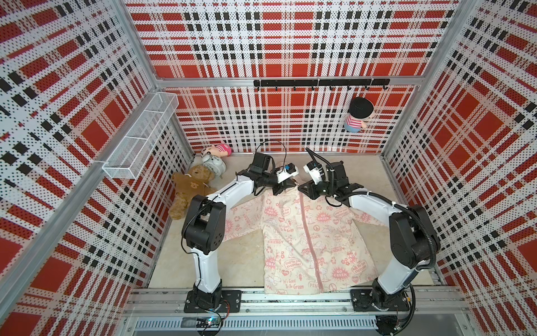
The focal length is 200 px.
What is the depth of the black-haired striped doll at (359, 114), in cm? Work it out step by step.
Endpoints: (355, 132), (363, 97)
Physical size: about 16.5 cm
Size in the image = sqrt((363 - 355)^2 + (132 - 97)^2) = 36 px
Depth = focal length * physical size / size in the image = 200 * 16.5 / 36 = 91.7 cm
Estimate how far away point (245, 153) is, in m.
1.302
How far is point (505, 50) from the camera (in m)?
0.607
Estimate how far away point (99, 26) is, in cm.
65.5
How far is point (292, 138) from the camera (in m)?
1.226
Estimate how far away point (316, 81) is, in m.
0.897
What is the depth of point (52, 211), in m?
0.513
